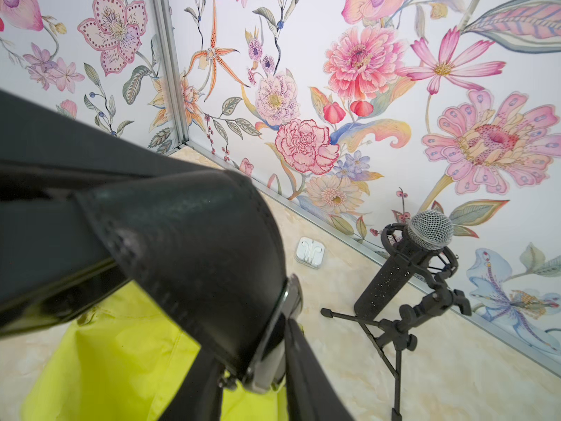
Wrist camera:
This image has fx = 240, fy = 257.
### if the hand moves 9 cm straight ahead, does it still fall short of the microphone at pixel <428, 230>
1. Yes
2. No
1.

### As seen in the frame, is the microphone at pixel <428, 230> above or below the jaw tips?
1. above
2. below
1.

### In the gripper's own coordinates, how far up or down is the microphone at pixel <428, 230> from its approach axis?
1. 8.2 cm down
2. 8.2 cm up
1.

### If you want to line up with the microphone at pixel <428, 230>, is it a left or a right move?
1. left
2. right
2.

